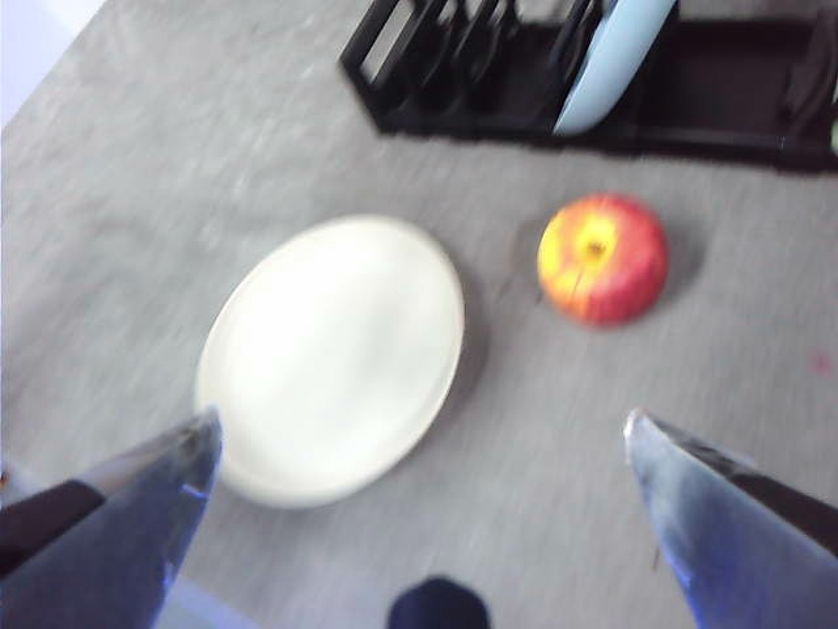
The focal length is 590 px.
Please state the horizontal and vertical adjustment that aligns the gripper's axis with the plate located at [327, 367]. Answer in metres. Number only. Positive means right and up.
[-0.072, -0.118]
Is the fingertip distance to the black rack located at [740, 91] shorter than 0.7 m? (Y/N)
Y.
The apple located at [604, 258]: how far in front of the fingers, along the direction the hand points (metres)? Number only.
0.192
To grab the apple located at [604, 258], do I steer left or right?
right
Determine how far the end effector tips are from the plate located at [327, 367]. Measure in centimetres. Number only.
29.9
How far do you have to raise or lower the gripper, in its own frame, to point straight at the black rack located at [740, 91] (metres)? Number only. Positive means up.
0.067
